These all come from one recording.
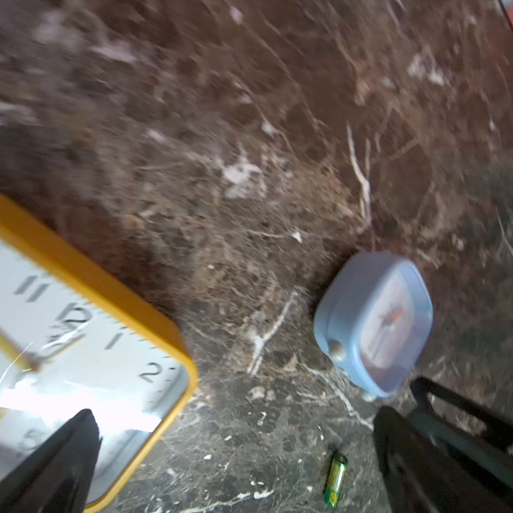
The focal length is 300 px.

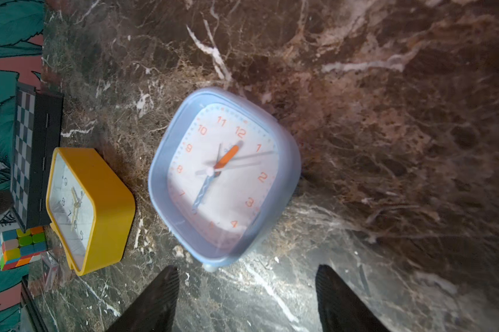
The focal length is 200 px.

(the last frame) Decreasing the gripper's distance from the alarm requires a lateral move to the left.
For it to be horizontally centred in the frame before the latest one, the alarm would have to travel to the left.
